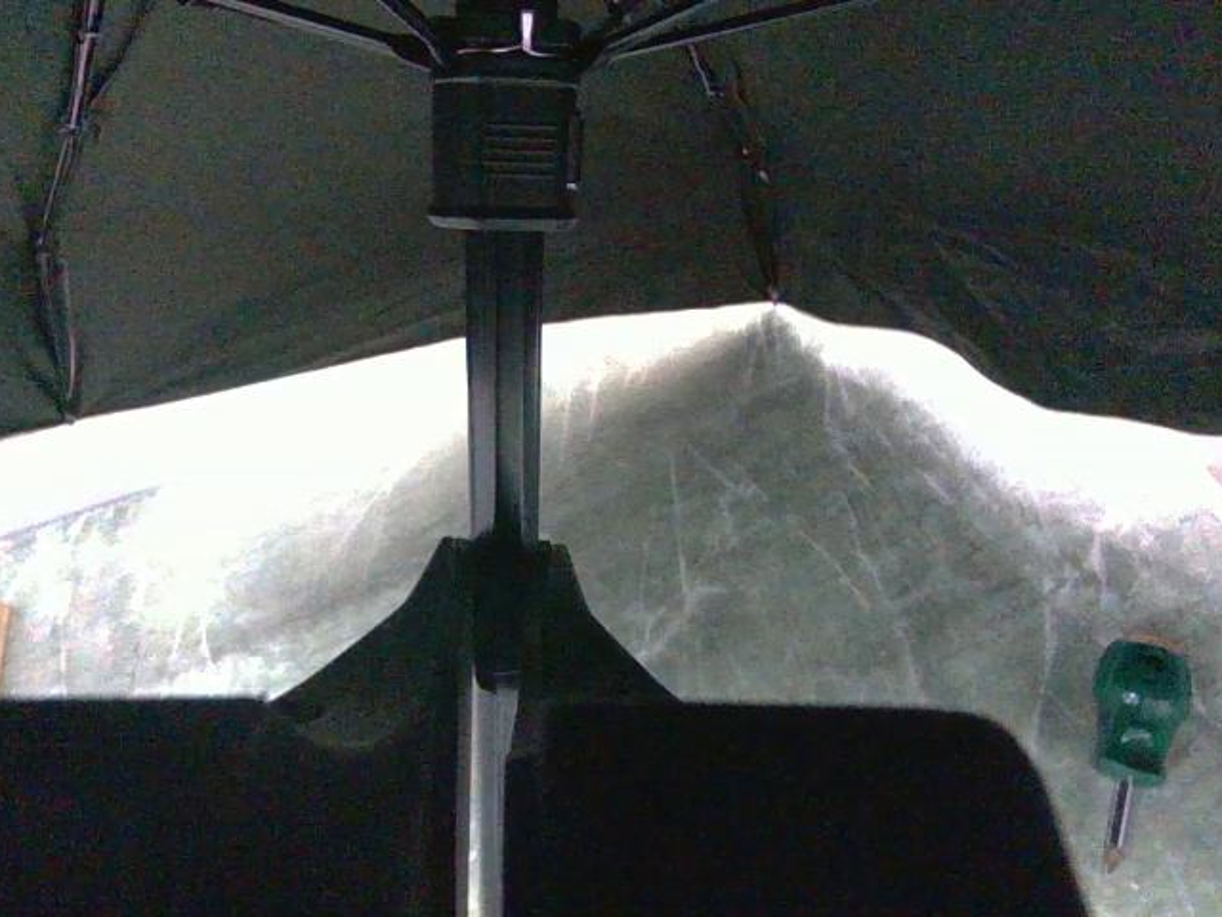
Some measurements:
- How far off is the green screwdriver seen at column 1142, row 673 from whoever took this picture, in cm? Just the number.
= 34.3
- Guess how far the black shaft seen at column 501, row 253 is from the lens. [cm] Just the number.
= 11.5
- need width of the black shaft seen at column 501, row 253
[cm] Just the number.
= 1.0
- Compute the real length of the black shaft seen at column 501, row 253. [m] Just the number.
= 0.047
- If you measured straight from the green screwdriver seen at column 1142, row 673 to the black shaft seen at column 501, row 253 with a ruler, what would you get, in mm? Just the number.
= 364
